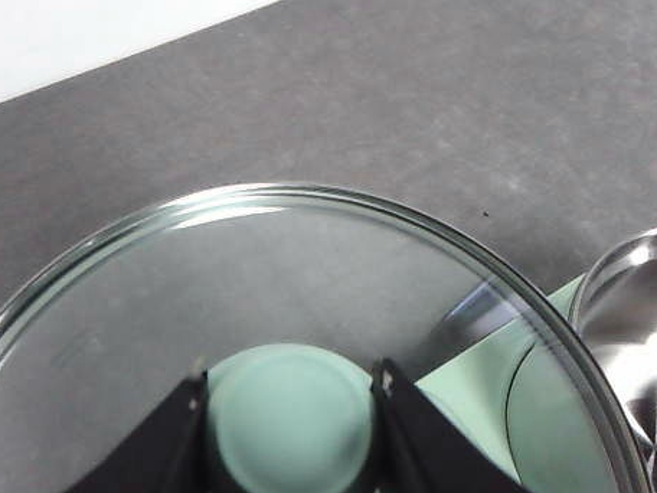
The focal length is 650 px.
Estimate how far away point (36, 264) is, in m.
0.443
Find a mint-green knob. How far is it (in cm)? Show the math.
Pixel: (291, 467)
Edges: (208, 441), (372, 441)
Size in pixels = 372 − 208 = 164 px
Physical size ≈ 2.6 cm
Depth = focal length × physical size / size in pixels = 650 × 2.6 / 164 = 10.3 cm
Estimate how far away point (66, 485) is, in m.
0.192
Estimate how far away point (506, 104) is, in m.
0.556
